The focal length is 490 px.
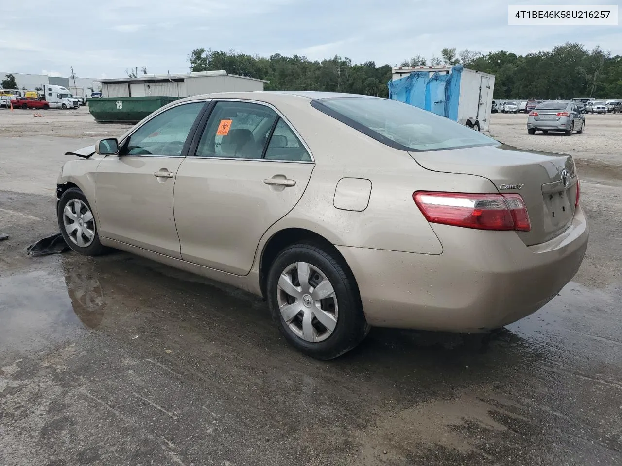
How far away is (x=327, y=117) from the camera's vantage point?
3113mm

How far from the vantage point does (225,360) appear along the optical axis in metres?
3.13

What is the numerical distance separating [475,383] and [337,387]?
82 cm

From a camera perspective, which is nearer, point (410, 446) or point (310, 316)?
point (410, 446)

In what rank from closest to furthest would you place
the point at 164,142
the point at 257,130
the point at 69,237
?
the point at 257,130
the point at 164,142
the point at 69,237

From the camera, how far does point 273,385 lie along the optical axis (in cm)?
286

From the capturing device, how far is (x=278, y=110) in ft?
11.0

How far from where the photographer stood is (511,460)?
227 centimetres

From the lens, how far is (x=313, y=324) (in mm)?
3053

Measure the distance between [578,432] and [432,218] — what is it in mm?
1293

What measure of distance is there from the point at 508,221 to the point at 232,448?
1.74 metres

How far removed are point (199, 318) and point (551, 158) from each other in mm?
2668

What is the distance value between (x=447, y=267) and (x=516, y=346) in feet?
4.22

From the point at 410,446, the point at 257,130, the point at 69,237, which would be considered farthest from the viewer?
the point at 69,237

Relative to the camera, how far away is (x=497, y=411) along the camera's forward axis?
2641mm

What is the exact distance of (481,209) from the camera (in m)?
2.43

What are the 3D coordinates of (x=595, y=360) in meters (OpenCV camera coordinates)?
(1.82, 0.82, 3.17)

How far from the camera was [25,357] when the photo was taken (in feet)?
10.3

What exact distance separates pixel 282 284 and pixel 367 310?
24.4 inches

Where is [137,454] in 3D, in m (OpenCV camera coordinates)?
(-0.80, 1.03, 2.29)

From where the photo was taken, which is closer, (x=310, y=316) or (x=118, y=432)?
(x=118, y=432)

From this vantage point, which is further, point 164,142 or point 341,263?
point 164,142

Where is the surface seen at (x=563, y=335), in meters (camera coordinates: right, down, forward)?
(1.80, 0.73, 3.51)
